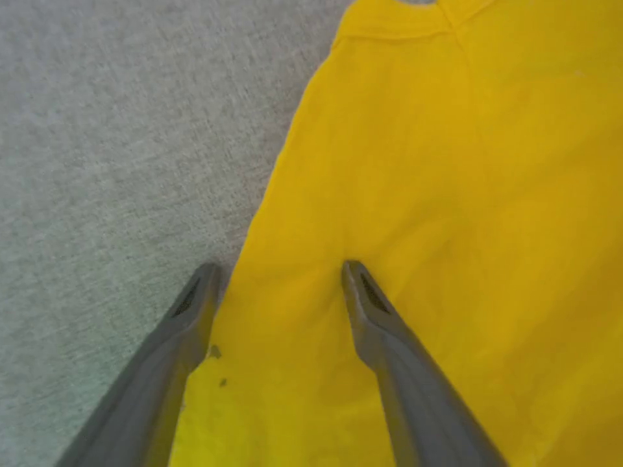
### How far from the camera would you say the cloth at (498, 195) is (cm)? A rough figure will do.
11cm

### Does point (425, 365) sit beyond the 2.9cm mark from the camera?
yes

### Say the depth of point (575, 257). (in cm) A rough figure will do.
12cm

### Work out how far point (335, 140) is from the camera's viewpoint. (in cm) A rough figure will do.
10cm

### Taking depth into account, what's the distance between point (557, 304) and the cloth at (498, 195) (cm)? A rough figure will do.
5cm

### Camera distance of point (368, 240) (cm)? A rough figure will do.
10cm

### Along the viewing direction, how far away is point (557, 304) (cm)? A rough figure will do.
12cm

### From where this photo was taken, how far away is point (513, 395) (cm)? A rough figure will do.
11cm

